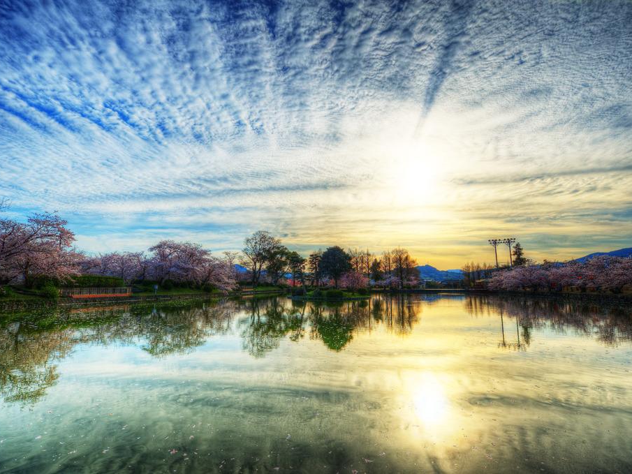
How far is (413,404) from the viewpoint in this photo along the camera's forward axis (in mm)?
6335

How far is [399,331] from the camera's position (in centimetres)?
1558

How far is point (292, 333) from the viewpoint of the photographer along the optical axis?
14.8 m

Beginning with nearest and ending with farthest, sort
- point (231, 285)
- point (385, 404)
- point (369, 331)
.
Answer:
point (385, 404)
point (369, 331)
point (231, 285)

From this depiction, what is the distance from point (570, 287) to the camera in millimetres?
52164

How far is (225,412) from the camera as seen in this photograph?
5845 millimetres

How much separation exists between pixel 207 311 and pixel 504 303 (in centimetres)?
3143

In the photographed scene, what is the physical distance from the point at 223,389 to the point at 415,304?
97.0 feet

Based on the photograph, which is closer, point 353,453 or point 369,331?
point 353,453

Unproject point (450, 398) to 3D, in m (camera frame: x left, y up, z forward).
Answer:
(-2.82, -3.43, 6.62)

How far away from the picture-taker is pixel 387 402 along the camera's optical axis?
6.41m

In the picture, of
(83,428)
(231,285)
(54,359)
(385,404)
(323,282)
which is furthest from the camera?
(323,282)

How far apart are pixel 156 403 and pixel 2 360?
6.37m

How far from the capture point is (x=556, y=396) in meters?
6.70

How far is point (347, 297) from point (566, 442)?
124 feet

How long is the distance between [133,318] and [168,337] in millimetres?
7437

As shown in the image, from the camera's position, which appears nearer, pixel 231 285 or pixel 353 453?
pixel 353 453

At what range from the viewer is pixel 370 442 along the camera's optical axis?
15.9 feet

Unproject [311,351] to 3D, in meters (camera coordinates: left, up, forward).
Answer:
(0.17, -4.03, 10.95)

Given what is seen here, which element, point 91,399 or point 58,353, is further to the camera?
point 58,353

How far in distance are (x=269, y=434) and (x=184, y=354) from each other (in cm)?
639

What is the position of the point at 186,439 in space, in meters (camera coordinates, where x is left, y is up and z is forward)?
(2.03, -3.19, 4.90)

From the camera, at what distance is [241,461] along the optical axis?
14.2 feet
